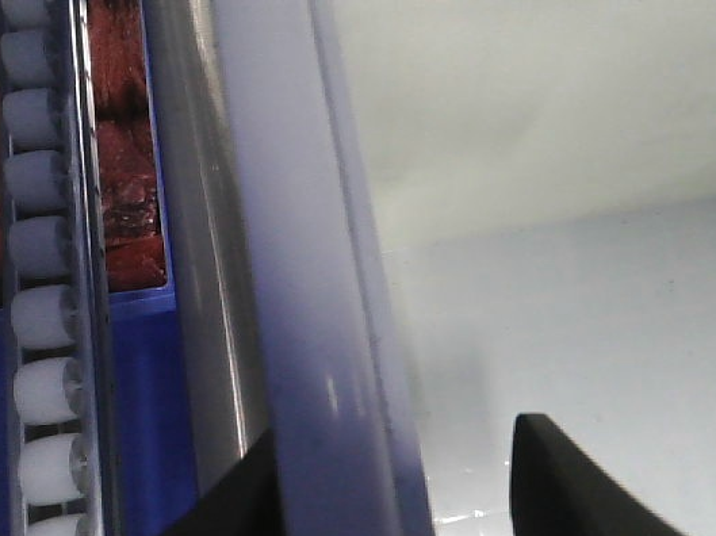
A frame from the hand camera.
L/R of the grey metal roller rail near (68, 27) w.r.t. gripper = left
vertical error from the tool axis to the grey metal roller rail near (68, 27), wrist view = 0.072 metres up
